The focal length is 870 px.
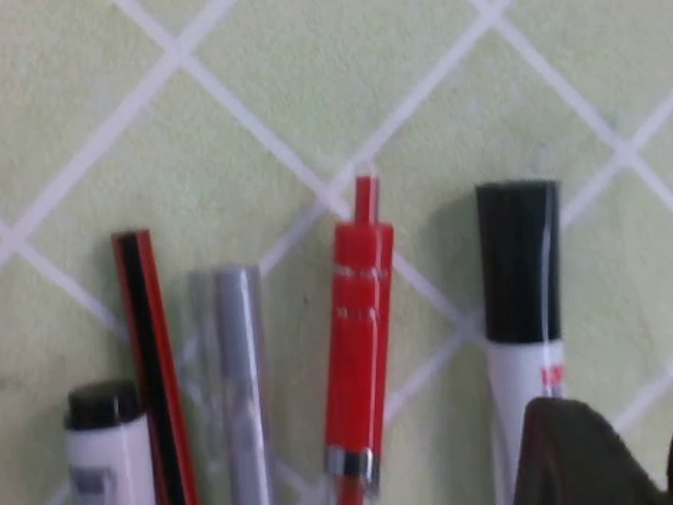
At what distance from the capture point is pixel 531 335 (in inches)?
6.62

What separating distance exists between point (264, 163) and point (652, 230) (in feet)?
0.26

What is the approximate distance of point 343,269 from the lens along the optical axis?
16.0 cm

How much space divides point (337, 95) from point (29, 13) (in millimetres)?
60

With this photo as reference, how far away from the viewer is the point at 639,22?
0.18 metres

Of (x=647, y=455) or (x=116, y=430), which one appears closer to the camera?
(x=116, y=430)

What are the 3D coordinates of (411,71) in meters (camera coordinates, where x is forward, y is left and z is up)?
(0.173, -0.015, 0.035)

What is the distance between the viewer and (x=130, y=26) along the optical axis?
16.6 cm

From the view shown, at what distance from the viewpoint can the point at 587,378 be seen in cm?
18.4

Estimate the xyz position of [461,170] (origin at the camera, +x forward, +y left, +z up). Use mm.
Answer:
(176, -25, 16)

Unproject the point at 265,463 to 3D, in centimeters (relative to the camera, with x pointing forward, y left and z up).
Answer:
(17.1, 1.4, -4.2)

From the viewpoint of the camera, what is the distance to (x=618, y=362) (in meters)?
0.18

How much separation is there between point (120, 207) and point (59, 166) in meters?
0.01

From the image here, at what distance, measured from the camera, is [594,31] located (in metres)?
0.18

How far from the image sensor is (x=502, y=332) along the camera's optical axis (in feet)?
0.56

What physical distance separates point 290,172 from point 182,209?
22mm

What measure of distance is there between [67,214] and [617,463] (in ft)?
0.37

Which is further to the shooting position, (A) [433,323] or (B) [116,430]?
(A) [433,323]

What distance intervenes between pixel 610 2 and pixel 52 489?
147 millimetres

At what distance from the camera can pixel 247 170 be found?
0.17 metres
